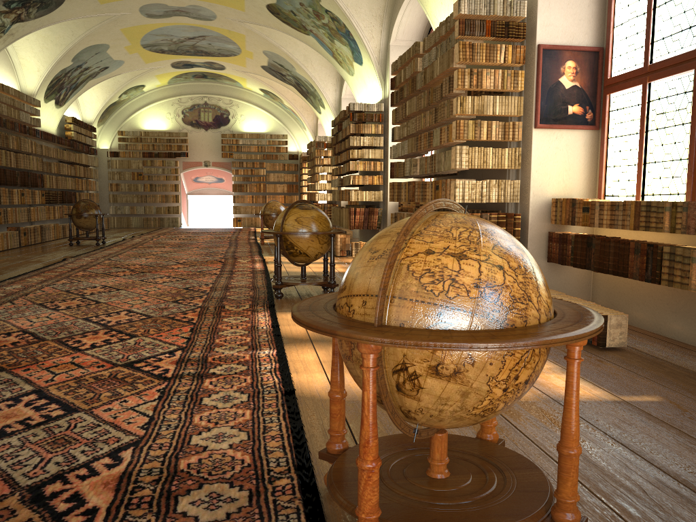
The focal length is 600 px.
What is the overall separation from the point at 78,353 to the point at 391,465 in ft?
12.7

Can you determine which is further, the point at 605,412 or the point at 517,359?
the point at 605,412

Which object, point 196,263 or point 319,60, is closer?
point 196,263

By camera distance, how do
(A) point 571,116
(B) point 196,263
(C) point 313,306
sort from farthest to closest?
(B) point 196,263, (A) point 571,116, (C) point 313,306

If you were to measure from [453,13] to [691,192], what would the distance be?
11.4ft

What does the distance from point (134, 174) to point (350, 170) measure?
18.6 m

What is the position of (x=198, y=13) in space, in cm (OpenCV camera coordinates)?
(-486, -847, 1964)

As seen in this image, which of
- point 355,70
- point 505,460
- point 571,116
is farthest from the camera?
point 355,70

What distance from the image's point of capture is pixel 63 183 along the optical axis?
23.4 m

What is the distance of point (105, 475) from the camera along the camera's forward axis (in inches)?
122

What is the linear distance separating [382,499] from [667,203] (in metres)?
4.36

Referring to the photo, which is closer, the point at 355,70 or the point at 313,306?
the point at 313,306

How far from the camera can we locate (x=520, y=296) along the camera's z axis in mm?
2197

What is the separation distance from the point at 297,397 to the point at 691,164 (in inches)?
178

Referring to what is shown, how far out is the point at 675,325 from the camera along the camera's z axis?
6304 millimetres

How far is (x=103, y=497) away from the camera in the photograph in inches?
113

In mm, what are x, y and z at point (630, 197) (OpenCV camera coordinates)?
(3274, -877, 6987)

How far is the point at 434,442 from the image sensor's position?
261cm

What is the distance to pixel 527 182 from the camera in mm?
7603

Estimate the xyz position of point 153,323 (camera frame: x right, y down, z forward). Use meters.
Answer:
(-2.22, 0.58, 6.87)

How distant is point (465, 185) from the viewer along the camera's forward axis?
739cm

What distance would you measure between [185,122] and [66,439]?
29.8 metres

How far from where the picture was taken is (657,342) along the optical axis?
6.19 meters
